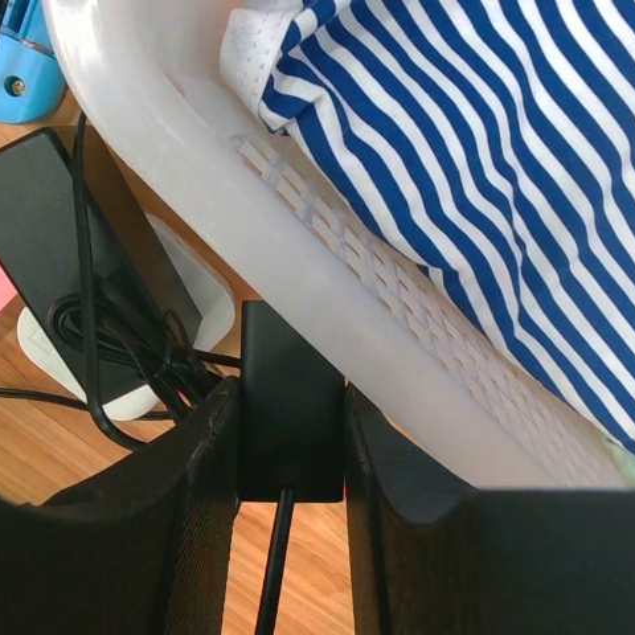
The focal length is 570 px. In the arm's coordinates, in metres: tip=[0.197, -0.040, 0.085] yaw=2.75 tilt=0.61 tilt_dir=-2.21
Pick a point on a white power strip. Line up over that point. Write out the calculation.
White power strip: pixel (207, 287)
Going straight down, the gripper lands at: (293, 389)
Error right in the picture ≈ -0.023 m
Error up in the picture ≈ 0.014 m
Picture right, in the arm's axes = (cos(yaw), sin(yaw)) = (cos(2.75), sin(2.75)) = (-0.924, 0.382)
Picture up, in the arm's axes = (-sin(yaw), cos(yaw)) = (-0.382, -0.924)
Move = error right × picture right + error up × picture up = -0.023 × (-0.924, 0.382) + 0.014 × (-0.382, -0.924) = (0.016, -0.022) m
Goal = tip + move = (0.197, -0.040) + (0.016, -0.022) = (0.213, -0.062) m
Distance to move = √(0.016² + (-0.022)²) = 0.027 m
Lined up to begin with (within 0.02 m)? 0.027 ≥ 0.02, so no
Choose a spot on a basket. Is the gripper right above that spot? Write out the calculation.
Basket: pixel (233, 177)
Going straight down, the gripper lands at: (293, 389)
Error right in the picture ≈ -0.014 m
Error up in the picture ≈ 0.056 m
Picture right, in the arm's axes = (cos(yaw), sin(yaw)) = (cos(2.75), sin(2.75)) = (-0.924, 0.382)
Picture up, in the arm's axes = (-sin(yaw), cos(yaw)) = (-0.382, -0.924)
Move = error right × picture right + error up × picture up = -0.014 × (-0.924, 0.382) + 0.056 × (-0.382, -0.924) = (-0.008, -0.057) m
Goal = tip + move = (0.197, -0.040) + (-0.008, -0.057) = (0.189, -0.097) m
Distance to move = √((-0.008)² + (-0.057)²) = 0.058 m
Lined up (within 0.02 m)? 0.058 ≥ 0.02, so no
